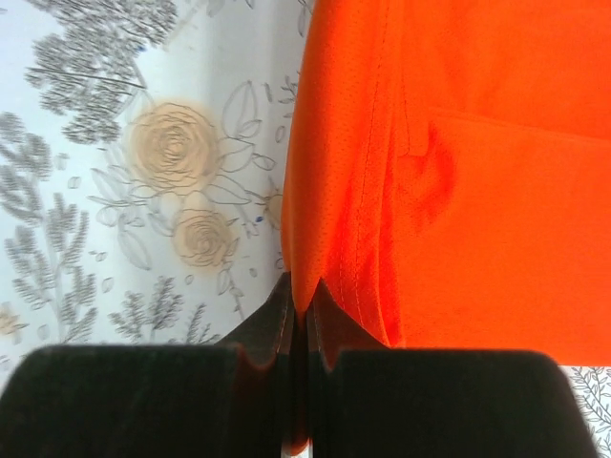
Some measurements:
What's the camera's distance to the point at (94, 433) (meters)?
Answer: 0.029 m.
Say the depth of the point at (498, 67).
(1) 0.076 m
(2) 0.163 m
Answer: (2) 0.163 m
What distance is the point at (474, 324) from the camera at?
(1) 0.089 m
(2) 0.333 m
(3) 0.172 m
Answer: (3) 0.172 m
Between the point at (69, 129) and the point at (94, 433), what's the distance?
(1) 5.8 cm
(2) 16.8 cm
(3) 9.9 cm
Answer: (2) 16.8 cm
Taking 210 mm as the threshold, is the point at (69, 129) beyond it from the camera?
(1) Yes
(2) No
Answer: (2) No
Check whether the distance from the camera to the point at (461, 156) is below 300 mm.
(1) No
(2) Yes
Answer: (2) Yes
